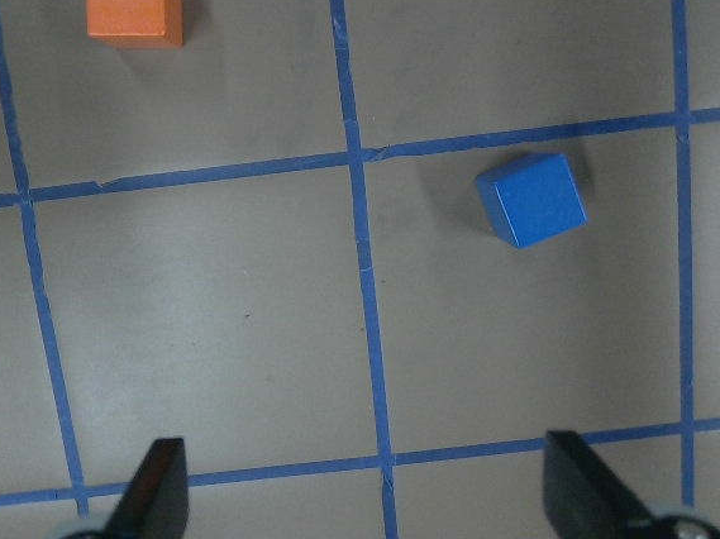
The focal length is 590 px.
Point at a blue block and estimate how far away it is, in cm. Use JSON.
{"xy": [530, 196], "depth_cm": 38.2}
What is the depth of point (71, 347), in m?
0.451
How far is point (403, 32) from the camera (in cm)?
41.5
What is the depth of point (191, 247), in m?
0.439
